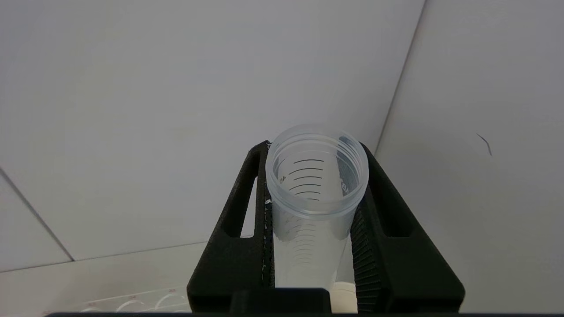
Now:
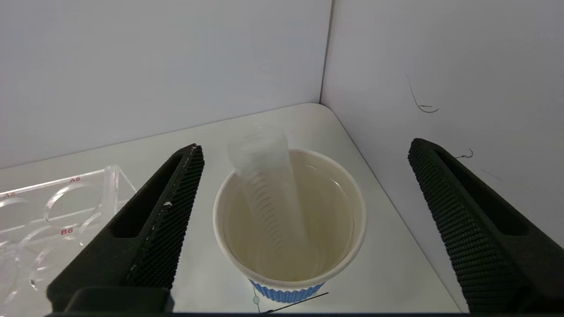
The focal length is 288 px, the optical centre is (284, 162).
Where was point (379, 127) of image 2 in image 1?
hidden
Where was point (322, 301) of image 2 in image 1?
out of view
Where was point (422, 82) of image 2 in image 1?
hidden
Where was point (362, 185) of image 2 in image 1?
hidden
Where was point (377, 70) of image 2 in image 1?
hidden
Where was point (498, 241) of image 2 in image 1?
on the gripper
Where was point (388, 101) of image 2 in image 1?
hidden
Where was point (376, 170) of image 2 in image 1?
hidden
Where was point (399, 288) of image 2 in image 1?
out of view
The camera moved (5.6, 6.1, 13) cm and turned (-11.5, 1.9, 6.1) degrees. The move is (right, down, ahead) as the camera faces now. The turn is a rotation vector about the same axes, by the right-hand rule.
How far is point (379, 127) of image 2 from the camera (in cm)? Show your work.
Same point in image 1: hidden, so can't triangulate
Depth ~ 23.8 cm
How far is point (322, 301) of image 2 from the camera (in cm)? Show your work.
Same point in image 1: out of view, so can't triangulate
Depth ~ 20.1 cm
